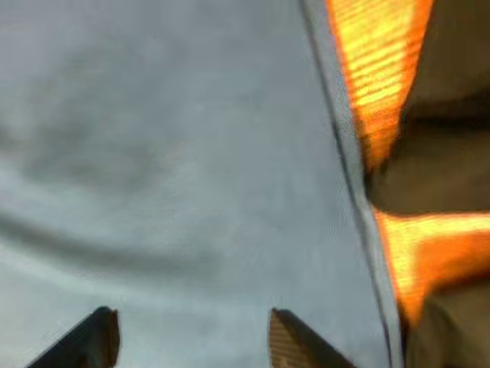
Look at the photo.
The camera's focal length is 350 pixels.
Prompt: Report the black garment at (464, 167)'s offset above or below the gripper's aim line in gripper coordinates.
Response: Up 2.8 centimeters

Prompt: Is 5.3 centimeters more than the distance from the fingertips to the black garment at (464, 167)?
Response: No

